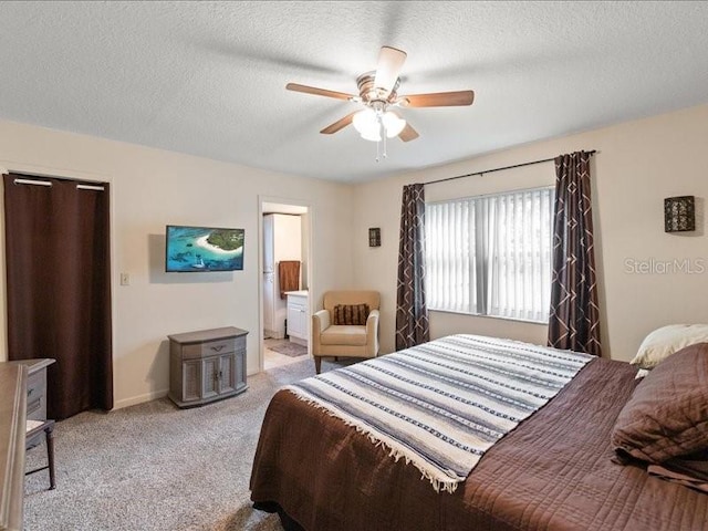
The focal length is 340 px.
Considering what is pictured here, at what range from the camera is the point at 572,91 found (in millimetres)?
2219

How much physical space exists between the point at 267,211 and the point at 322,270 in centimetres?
178

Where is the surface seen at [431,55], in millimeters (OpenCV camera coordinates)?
(412, -1107, 1812)

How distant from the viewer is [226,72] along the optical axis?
196 cm

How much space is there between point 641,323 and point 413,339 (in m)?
2.14

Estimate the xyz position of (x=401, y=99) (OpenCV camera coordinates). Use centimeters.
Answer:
(27, -94, 194)

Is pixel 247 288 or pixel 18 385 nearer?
pixel 18 385

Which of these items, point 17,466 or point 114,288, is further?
point 114,288

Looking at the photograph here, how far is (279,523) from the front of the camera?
1812 millimetres

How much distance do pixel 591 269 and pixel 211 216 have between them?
12.0ft

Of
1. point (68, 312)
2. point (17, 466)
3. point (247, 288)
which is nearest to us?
point (17, 466)

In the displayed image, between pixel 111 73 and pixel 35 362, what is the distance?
197 cm

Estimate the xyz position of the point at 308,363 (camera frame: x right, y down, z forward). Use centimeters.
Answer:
(-60, 129, 452)

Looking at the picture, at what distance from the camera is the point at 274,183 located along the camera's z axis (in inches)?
166

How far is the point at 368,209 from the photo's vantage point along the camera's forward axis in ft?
15.8

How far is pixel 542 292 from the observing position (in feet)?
10.7

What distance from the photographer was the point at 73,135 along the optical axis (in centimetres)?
288

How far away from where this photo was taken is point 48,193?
9.30ft

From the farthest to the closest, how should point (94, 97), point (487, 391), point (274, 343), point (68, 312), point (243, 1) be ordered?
point (274, 343) > point (68, 312) > point (94, 97) > point (487, 391) > point (243, 1)

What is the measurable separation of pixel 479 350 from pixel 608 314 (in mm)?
1253

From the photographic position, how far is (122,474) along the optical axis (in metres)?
2.20

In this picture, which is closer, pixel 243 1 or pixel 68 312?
pixel 243 1

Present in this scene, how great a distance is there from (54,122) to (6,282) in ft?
4.23
